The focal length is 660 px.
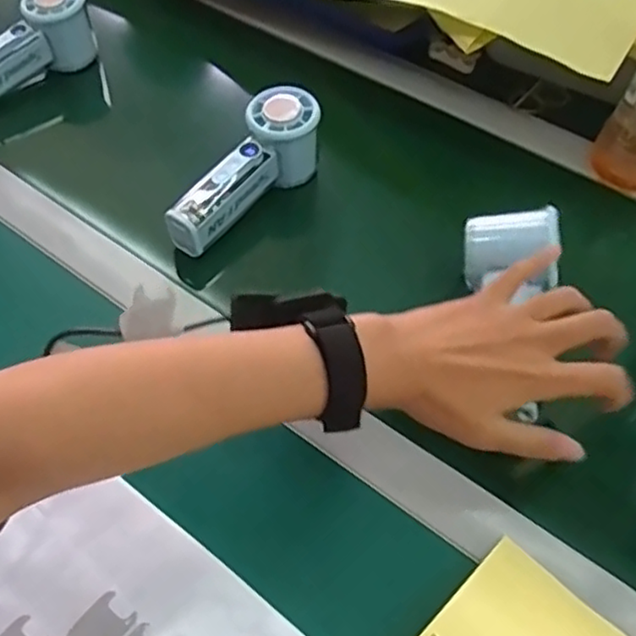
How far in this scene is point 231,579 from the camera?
0.344 meters

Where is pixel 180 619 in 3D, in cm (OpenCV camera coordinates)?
(-7.1, 15.7, 33.1)

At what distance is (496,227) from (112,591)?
33.8 centimetres

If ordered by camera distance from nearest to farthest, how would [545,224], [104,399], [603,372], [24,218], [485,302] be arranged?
[104,399] → [603,372] → [485,302] → [545,224] → [24,218]

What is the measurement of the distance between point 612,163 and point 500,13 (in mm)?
148

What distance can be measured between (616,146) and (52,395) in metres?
0.466

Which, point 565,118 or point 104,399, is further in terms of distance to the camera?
point 565,118

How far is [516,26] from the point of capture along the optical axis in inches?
21.23

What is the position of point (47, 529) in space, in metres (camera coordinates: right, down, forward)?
(-0.154, 0.121, 0.363)

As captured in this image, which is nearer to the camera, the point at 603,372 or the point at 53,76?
the point at 603,372

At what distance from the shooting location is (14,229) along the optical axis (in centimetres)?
52.6

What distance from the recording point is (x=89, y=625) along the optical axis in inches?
12.89

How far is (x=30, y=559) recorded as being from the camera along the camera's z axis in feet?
1.157

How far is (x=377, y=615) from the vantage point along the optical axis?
1.446ft

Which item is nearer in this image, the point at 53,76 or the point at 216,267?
the point at 216,267

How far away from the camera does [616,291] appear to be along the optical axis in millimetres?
653

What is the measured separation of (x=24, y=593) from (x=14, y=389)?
13.9 centimetres

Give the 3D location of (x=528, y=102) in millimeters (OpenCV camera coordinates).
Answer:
(193, -198, 639)

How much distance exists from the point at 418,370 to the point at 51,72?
0.491m

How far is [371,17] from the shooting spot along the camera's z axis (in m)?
0.659

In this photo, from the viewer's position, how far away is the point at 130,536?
0.357m

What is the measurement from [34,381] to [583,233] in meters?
0.546

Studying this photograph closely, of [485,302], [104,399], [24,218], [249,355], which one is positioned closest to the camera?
[104,399]
